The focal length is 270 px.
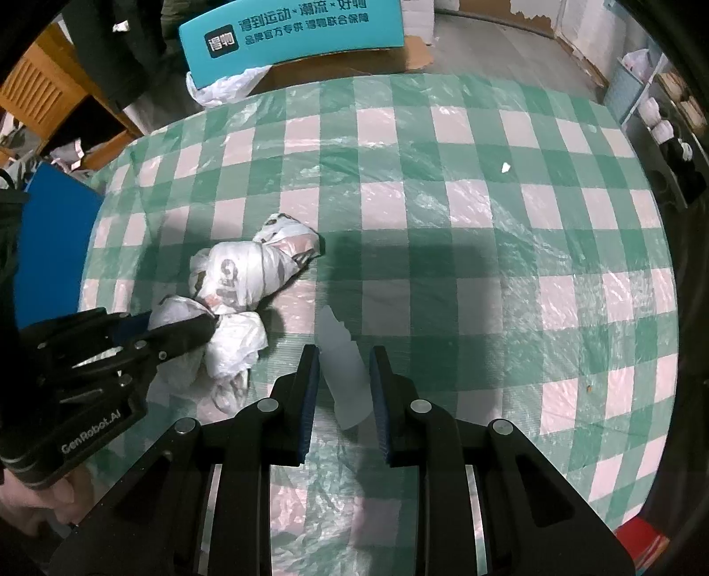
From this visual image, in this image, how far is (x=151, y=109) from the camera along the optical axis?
484 millimetres

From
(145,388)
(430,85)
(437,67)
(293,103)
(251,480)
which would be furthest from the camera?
(437,67)

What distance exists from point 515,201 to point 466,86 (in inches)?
4.29

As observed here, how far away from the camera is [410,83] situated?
0.173 metres

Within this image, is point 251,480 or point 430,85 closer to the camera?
point 251,480

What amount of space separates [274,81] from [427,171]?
35.9cm

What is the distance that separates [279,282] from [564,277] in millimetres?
189

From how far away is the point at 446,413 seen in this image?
0.072m

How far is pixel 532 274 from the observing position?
0.481 feet

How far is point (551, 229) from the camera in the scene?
0.147 meters

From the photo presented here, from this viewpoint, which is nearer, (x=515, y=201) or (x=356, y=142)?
(x=515, y=201)

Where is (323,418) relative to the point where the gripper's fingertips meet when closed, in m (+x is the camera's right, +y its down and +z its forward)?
(-0.013, 0.043, 0.024)

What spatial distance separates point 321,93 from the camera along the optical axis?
18.8cm

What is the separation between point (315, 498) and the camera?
5.22 inches

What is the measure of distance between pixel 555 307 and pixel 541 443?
0.294 feet

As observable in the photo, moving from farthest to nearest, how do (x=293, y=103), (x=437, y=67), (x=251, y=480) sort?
(x=437, y=67) > (x=293, y=103) > (x=251, y=480)

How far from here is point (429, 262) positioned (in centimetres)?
16.4

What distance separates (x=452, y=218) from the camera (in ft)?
0.542

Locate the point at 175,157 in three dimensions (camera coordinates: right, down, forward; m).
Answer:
(-0.169, -0.130, 0.215)

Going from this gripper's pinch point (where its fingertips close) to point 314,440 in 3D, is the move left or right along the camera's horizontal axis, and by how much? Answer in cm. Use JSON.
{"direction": "left", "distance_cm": 1.9}

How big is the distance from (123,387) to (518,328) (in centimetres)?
20.8

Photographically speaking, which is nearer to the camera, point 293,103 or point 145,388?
point 145,388

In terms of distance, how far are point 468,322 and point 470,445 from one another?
0.101 meters

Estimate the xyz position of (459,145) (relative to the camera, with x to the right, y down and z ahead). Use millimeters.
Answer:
(86, -104, 170)

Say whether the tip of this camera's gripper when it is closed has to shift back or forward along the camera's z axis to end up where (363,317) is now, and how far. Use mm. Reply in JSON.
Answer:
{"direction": "forward", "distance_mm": 36}

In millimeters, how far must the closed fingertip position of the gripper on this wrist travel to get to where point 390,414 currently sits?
56

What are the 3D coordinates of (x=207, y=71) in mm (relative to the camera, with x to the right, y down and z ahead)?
(-221, -352, 299)
